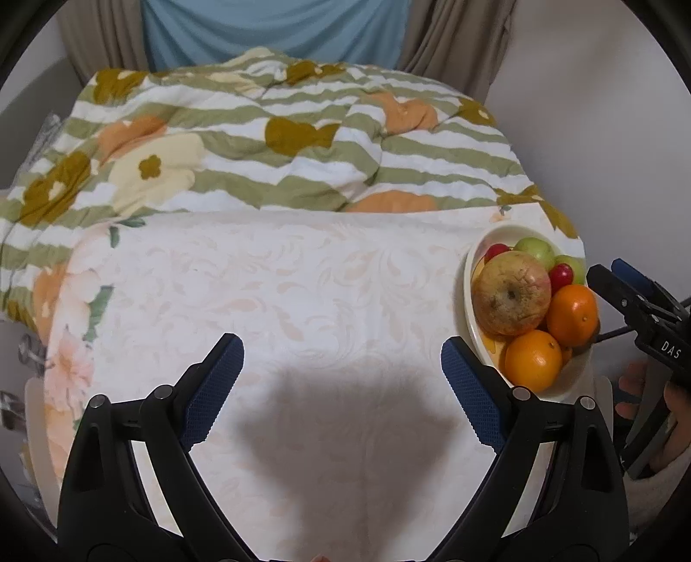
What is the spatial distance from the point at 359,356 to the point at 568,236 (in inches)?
21.46

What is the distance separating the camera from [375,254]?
0.252m

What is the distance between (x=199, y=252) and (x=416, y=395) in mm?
236

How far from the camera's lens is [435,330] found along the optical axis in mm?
223

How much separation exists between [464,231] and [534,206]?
14.8 centimetres

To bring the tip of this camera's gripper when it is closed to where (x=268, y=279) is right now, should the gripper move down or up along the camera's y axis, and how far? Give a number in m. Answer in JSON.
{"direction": "up", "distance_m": 0.022}

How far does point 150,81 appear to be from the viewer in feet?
1.710

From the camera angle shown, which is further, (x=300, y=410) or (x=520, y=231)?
(x=520, y=231)

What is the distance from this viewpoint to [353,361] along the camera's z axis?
0.203 meters

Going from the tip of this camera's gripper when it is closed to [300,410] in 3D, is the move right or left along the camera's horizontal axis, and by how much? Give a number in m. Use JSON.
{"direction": "left", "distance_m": 0.033}

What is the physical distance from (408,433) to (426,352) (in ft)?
0.235

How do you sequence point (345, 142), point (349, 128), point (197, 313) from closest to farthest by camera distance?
point (197, 313)
point (345, 142)
point (349, 128)

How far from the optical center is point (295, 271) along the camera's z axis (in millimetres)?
235

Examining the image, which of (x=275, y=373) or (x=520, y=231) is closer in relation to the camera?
(x=275, y=373)

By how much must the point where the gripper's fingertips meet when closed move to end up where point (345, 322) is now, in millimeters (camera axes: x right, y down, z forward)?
(1, 13, 87)

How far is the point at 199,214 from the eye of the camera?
267mm

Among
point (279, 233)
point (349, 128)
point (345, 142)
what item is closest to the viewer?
point (279, 233)

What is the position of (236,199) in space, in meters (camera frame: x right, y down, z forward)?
(-0.208, -0.126, 0.476)

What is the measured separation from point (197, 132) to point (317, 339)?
1.945ft

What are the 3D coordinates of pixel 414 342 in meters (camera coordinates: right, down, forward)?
(0.061, 0.066, 0.216)

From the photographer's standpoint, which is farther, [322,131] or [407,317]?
[322,131]

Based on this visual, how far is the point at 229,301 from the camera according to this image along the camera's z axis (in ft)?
0.700

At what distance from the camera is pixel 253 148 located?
0.548 m

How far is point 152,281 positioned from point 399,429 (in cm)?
26.0

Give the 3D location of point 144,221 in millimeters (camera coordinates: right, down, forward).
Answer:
(-235, -51, 246)

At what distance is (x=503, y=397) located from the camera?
0.066 m

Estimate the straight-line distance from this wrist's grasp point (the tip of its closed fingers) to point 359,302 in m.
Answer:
0.098
